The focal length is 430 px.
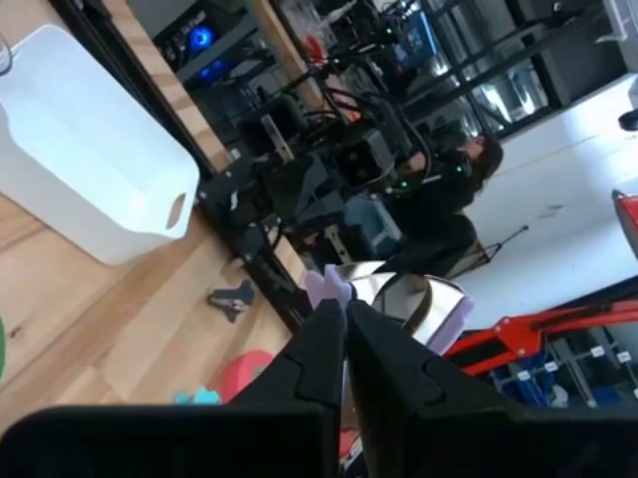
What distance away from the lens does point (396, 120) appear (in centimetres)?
47.9

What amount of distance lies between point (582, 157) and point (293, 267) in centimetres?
447.8

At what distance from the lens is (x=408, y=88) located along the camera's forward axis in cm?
346.6

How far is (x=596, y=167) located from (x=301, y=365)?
5032 millimetres

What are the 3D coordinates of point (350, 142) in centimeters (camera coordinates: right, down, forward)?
(3.1, -9.6, 43.4)

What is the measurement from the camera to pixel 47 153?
0.404 m

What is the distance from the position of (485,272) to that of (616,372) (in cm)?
161.4

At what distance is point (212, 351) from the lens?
1.599ft

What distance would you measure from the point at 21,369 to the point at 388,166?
14.00 inches

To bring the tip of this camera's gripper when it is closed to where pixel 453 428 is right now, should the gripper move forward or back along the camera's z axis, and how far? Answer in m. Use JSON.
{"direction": "back", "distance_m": 0.062}

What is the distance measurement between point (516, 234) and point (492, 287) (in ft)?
1.993

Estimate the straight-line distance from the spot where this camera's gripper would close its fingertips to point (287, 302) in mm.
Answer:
546

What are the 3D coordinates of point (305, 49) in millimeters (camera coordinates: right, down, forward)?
(-61, -807, 1837)

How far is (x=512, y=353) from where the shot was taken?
521mm

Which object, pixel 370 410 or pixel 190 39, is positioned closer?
pixel 370 410

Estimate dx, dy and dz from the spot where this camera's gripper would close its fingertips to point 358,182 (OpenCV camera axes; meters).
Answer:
(0.033, -0.078, 0.332)

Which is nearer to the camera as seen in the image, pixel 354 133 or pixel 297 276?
pixel 354 133

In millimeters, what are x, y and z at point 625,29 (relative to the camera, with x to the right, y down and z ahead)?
(2659, -1818, 3793)

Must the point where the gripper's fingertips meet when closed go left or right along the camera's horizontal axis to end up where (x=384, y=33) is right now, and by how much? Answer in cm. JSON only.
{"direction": "right", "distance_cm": 30.9}

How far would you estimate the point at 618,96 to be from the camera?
4.130 m

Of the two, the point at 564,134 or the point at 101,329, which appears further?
the point at 564,134

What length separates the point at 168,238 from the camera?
393 millimetres

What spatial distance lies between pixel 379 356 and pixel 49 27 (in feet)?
1.426

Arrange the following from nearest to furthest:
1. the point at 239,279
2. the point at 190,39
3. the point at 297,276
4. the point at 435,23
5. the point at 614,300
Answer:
the point at 614,300
the point at 239,279
the point at 297,276
the point at 190,39
the point at 435,23

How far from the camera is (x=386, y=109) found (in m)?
0.485

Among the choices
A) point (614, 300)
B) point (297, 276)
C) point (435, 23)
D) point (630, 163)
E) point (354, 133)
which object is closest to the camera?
point (354, 133)

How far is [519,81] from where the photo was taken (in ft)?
14.386
